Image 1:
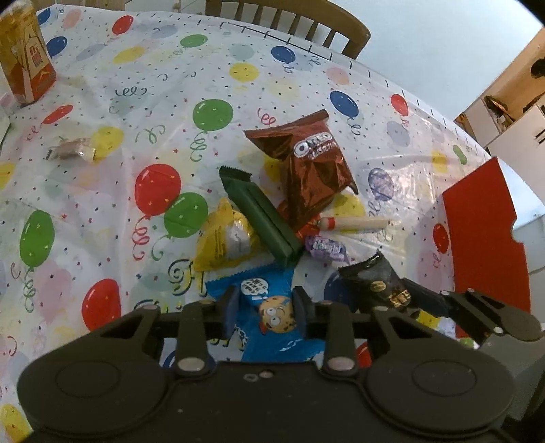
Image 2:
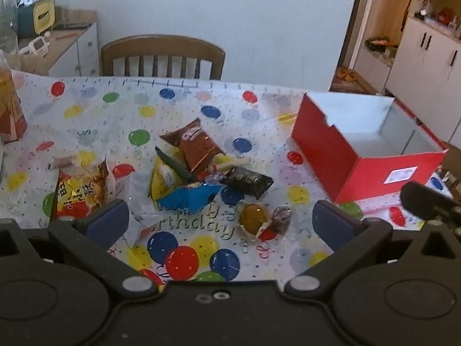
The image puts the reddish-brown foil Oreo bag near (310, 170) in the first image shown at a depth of 0.193 meters.
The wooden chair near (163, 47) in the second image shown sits 0.939 meters from the camera.
